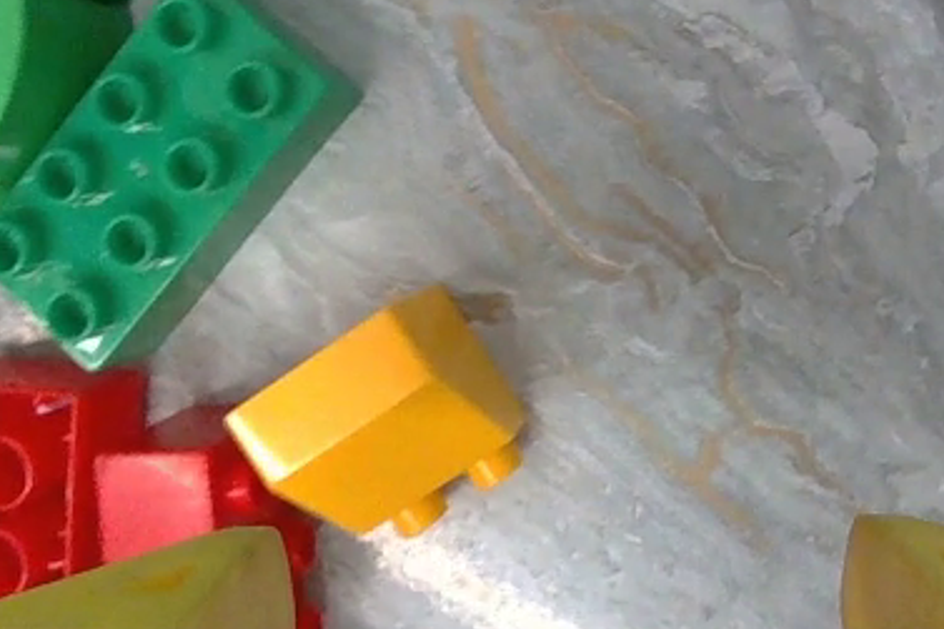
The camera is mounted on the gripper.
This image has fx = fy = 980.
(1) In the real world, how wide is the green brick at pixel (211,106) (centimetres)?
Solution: 3.4 centimeters
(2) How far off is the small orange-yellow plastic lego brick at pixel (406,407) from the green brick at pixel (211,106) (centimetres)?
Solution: 5.8 centimeters
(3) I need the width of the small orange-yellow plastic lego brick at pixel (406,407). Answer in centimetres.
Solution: 4.0 centimeters
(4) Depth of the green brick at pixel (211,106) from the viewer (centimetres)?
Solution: 15.8 centimeters
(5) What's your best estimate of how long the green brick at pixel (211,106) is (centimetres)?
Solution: 6.1 centimeters
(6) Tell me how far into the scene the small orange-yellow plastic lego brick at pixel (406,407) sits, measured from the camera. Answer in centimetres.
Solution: 14.7 centimeters
